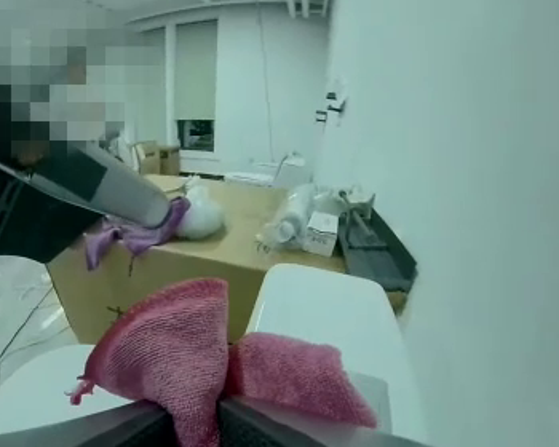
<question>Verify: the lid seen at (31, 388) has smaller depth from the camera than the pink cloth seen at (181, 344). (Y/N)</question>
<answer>N</answer>
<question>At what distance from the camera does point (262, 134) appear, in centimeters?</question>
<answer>The camera is 372.8 centimeters from point (262, 134).</answer>
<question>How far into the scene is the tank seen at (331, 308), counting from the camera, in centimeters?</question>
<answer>I'd say 20.0 centimeters.</answer>
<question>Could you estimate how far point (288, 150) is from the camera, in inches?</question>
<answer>Close to 147.1 inches.</answer>
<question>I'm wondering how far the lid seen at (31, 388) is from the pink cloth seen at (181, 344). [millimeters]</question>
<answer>Straight line: 508 millimeters.</answer>
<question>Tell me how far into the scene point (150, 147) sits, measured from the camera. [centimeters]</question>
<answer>About 299.2 centimeters from the camera.</answer>
